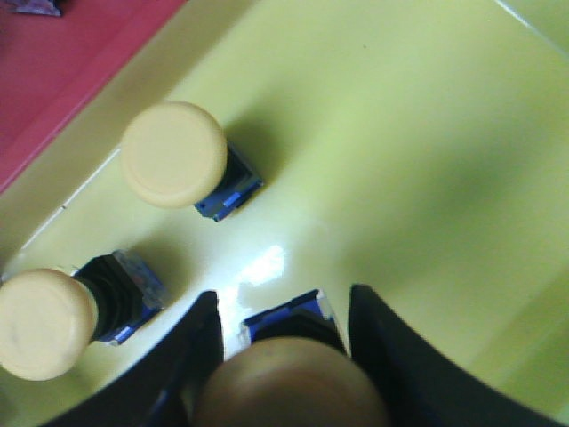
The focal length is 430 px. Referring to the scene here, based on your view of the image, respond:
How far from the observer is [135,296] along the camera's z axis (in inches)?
7.84

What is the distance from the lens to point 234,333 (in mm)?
224

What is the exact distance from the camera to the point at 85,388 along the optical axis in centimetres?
22.8

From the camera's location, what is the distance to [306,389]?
7.9 cm

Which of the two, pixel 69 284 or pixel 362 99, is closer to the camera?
pixel 69 284

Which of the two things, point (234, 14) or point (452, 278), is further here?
point (234, 14)

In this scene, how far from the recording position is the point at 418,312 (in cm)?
21.5

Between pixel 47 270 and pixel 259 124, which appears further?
pixel 259 124

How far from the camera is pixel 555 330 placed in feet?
0.651

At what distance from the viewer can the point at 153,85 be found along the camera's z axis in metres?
0.236

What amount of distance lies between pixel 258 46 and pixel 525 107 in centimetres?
14.0

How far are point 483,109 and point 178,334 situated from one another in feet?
0.629

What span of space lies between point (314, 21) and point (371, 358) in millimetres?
193

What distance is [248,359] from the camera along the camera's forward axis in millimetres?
85

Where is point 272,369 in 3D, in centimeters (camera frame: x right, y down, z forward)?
(-0.3, 3.1, 8.2)

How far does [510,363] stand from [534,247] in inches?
2.17

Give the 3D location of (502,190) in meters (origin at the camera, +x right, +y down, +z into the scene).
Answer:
(0.105, -0.006, 0.215)

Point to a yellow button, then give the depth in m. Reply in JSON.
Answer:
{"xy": [289, 382], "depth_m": 0.080}
